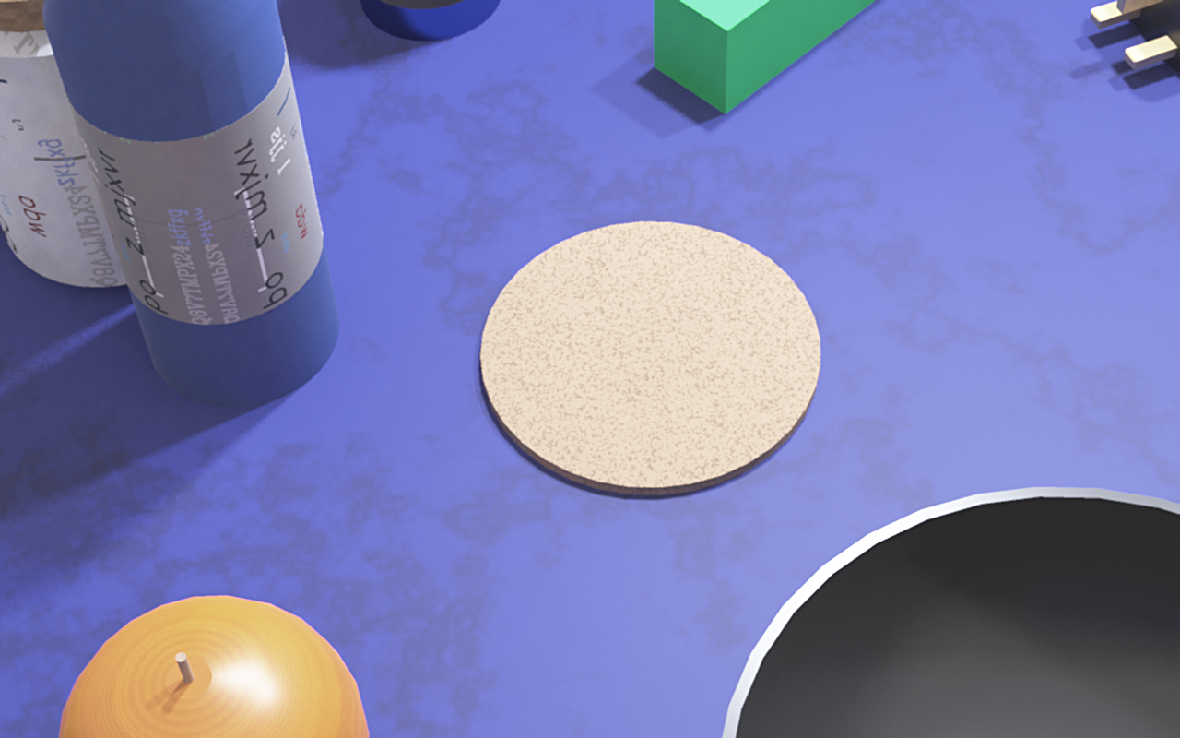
Measured from the camera, the spot at pixel (132, 721) is 48.3 cm away.
The straight-line distance between the coaster at (651, 358) and the spot at pixel (854, 669) is 13.5 cm.
The distance from the camera to the coaster at (651, 358) is 62.7 cm.
Comparing how far the spot at pixel (321, 192) and the spot at pixel (854, 669) are from the camera, the nearer is the spot at pixel (854, 669).
The distance from the camera to the spot at pixel (614, 156) is 68.6 cm.
